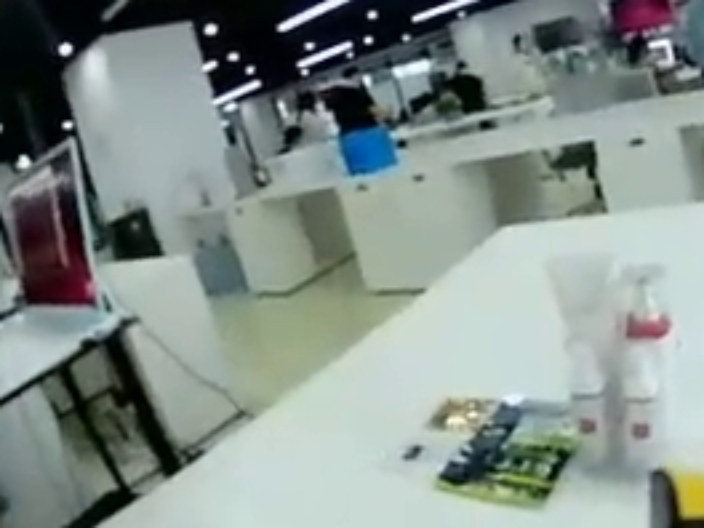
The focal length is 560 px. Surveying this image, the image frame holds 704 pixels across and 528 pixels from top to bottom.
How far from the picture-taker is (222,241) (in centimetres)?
429.1

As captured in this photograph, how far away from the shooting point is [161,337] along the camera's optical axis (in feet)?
6.845

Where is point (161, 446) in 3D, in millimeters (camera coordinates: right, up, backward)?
(-336, -331, -922)

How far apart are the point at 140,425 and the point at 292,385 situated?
5.435 feet

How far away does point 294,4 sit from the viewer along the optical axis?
198.89 inches

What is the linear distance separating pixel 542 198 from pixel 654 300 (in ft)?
11.239

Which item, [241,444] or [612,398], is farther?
[241,444]

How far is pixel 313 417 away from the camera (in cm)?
68.7

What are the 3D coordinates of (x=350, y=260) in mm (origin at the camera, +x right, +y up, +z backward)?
(-10, 31, -4352)

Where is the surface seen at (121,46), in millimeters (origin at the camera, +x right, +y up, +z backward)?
(-1945, 1831, -4189)

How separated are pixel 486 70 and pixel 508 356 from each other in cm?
555.4

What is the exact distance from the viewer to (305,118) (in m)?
4.741

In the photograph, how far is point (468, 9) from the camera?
5.447 m

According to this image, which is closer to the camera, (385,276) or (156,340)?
(156,340)

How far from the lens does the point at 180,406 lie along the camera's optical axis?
2.129 m

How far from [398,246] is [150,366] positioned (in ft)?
5.312

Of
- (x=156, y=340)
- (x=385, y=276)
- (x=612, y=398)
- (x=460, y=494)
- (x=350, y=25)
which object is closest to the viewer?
(x=612, y=398)

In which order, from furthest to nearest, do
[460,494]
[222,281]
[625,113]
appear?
[222,281], [625,113], [460,494]

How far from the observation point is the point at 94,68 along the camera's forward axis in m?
4.165

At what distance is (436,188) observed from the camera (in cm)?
290.5

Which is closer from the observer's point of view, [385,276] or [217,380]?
[217,380]

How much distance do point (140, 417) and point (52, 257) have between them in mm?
330

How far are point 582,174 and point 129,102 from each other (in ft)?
11.764
